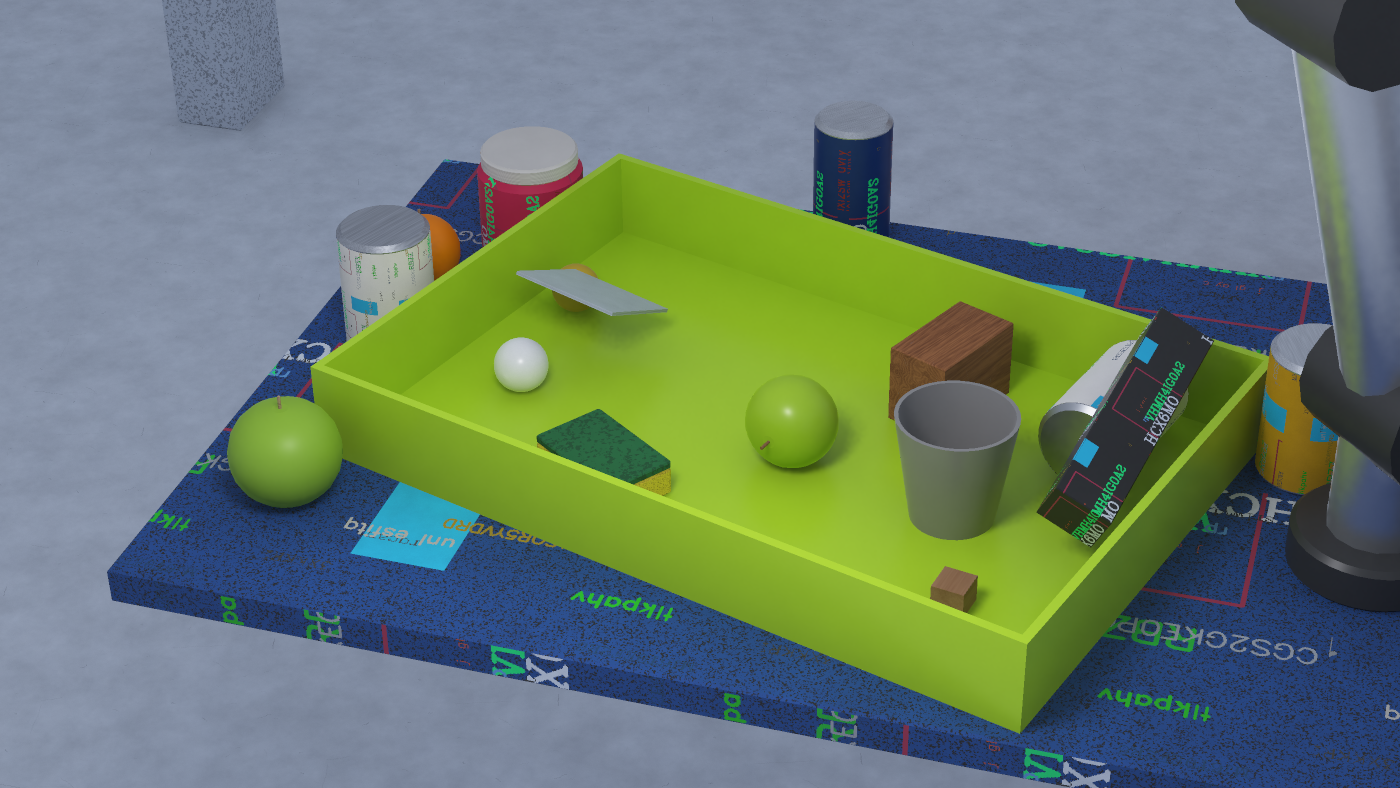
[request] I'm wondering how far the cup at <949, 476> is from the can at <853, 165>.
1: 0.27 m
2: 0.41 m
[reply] 2
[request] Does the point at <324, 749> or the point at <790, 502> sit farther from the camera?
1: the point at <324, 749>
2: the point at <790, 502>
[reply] 1
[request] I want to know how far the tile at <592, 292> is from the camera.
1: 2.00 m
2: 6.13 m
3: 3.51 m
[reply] 1
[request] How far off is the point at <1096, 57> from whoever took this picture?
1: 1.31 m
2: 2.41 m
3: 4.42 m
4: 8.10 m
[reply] 3
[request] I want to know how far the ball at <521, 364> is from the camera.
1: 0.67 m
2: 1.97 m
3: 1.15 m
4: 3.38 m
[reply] 2
